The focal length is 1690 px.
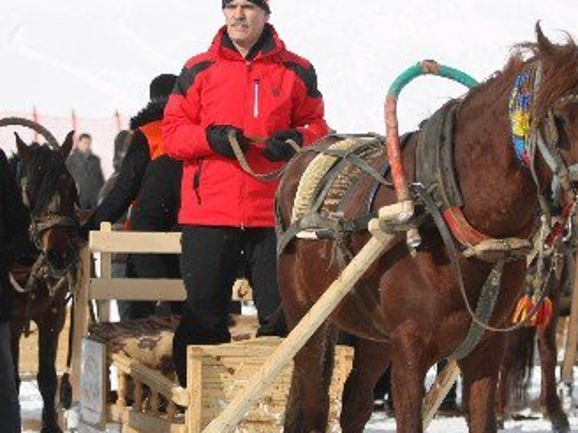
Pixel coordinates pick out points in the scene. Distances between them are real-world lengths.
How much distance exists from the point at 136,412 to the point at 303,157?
1806 millimetres

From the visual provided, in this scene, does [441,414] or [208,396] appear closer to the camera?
[208,396]

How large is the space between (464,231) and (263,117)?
2080 mm

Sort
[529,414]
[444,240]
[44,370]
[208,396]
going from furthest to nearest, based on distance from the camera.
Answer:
[529,414]
[44,370]
[208,396]
[444,240]

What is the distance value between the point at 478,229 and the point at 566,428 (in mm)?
5868

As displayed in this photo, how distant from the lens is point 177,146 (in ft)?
27.2

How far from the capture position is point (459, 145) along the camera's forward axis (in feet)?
21.7

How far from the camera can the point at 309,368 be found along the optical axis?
7.99 m

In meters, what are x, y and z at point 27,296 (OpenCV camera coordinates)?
(-1.66, 0.51, 10.69)

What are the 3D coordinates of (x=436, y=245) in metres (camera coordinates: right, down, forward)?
(0.58, 0.12, 6.72)

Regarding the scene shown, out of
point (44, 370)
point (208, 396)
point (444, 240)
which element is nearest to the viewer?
point (444, 240)

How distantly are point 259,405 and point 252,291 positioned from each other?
623 mm

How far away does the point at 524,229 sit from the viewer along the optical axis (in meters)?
6.49

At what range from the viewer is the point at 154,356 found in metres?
9.03

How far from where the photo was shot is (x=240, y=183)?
27.2 ft

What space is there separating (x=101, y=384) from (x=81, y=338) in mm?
1400

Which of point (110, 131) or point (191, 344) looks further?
point (110, 131)

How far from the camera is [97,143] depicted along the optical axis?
27409mm

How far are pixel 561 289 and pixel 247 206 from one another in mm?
5280

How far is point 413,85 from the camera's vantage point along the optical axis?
2931cm

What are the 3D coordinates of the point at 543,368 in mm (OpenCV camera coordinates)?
(1840, 1101, 12297)

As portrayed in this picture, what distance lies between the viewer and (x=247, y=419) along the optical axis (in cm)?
852
